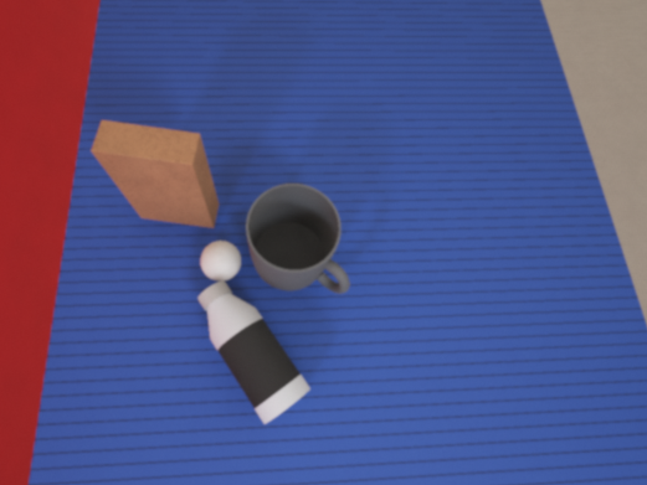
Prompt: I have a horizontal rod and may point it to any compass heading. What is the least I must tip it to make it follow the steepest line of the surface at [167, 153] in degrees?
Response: 1

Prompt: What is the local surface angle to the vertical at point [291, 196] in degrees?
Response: 1

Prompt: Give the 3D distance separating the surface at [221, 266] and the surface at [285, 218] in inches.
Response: 4

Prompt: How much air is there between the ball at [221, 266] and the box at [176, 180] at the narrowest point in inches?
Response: 1

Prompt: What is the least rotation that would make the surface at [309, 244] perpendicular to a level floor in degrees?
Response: 90

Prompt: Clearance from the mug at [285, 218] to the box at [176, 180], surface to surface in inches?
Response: 2

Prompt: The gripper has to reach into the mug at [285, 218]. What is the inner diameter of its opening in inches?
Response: 3

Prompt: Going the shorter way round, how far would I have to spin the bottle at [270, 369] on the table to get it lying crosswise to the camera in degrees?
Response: 53

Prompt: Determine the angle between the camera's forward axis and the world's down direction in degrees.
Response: 20

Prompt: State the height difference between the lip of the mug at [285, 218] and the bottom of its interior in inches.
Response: 3

